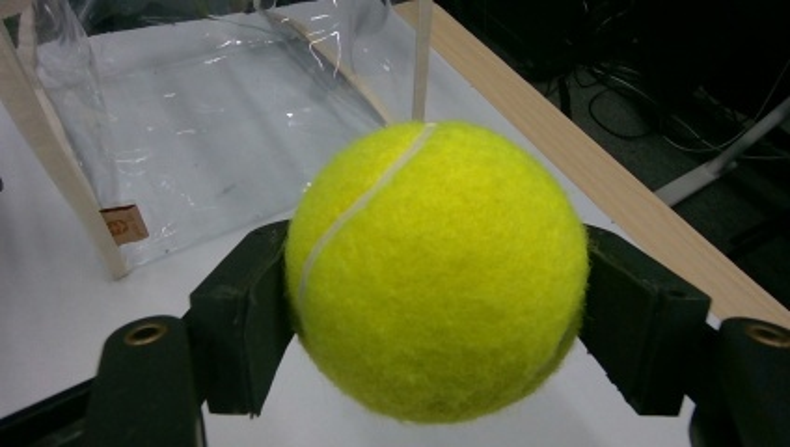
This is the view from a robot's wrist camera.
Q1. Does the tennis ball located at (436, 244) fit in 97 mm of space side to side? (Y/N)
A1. Y

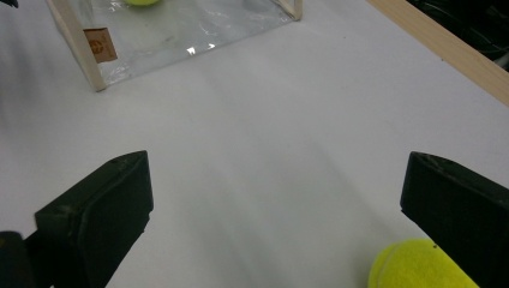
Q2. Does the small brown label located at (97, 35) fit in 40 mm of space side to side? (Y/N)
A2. Y

